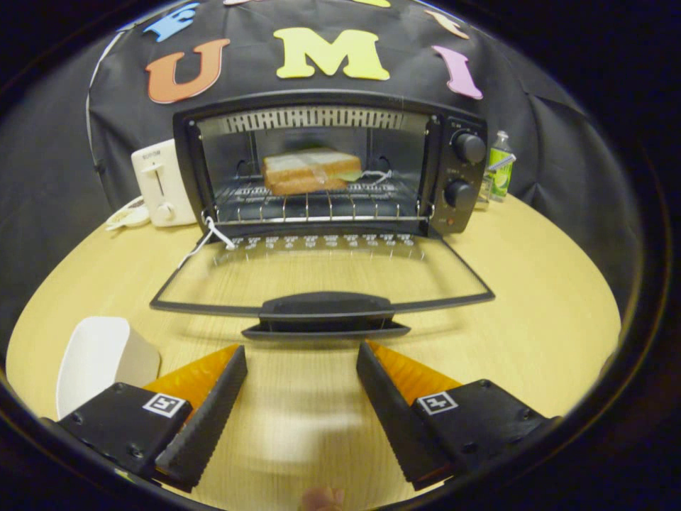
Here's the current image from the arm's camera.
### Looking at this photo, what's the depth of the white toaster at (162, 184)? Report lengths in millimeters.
Roughly 214 mm

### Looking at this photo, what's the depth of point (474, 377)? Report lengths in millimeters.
Roughly 134 mm

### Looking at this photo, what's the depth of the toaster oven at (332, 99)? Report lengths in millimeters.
Roughly 145 mm

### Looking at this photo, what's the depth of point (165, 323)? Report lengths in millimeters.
Roughly 153 mm

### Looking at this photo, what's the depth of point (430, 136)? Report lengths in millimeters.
Roughly 175 mm

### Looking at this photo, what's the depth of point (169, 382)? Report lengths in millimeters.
Roughly 72 mm

